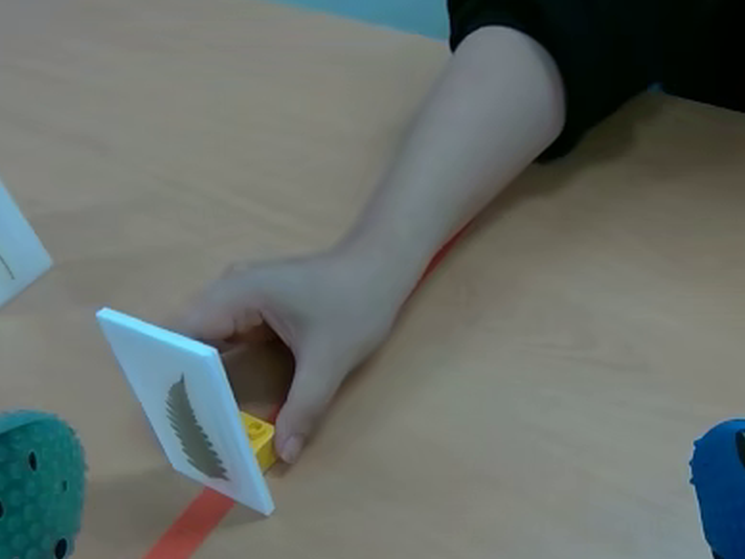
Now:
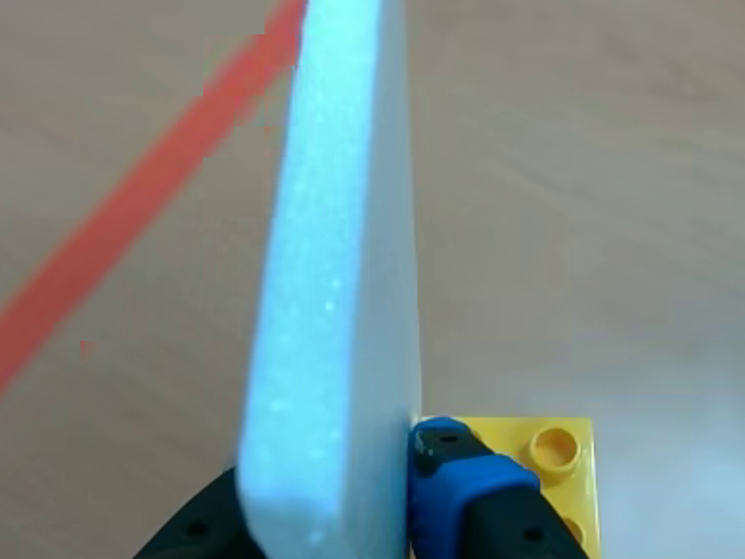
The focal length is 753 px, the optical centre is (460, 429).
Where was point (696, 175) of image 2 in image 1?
[643, 421]
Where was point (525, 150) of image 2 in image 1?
[523, 406]
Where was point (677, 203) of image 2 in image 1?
[628, 442]
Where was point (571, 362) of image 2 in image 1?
[548, 556]
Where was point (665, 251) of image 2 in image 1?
[618, 477]
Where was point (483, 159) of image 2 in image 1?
[494, 413]
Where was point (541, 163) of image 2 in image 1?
[533, 415]
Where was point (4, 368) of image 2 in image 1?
[175, 557]
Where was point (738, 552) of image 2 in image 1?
out of view
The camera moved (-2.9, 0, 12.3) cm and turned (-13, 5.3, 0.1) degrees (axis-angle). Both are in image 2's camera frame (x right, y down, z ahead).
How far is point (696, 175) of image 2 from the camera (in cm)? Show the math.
In image 1: (643, 421)
Lens distortion: small
With the camera's turn undone = (643, 421) rotated by (13, -5.3, -0.1) degrees = (574, 248)
Parallax in x = 574 - 696 = -122 px
Pixels from centre = 574 - 460 = 114 px
Depth = (focal length · move right - pixels from centre · move ahead) / parallax = (753 · (-2.9) - 114 · 12.3) / (-122) = (-2183.7 - 1402.2) / (-122) = -3585.9 / (-122) = 29.4 cm
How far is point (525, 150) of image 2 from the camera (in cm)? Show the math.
In image 1: (523, 406)
Lens distortion: small
With the camera's turn undone = (523, 406) rotated by (13, -5.3, -0.1) degrees = (454, 231)
Parallax in y = 231 - 150 = 81 px
Pixels from centre = 231 - 429 = -198 px
Depth = (focal length · move down - pixels from centre · move ahead) / parallax = (753 · 0 - (-198) · 12.3) / 81 = (0 - (-2435.4)) / 81 = 2435.4 / 81 = 30.1 cm
